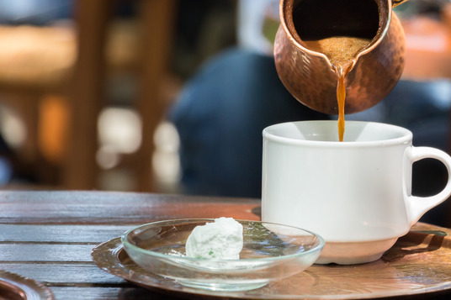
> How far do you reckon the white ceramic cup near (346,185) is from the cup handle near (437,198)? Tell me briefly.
roughly 6.3cm
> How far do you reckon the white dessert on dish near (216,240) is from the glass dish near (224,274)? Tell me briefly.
roughly 3.5cm
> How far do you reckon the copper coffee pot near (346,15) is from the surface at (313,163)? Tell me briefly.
roughly 11.6cm
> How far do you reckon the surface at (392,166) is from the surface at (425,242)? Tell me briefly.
roughly 6.4cm
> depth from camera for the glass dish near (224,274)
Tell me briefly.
I'd estimate 55.1cm.
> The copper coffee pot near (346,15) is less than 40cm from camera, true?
no
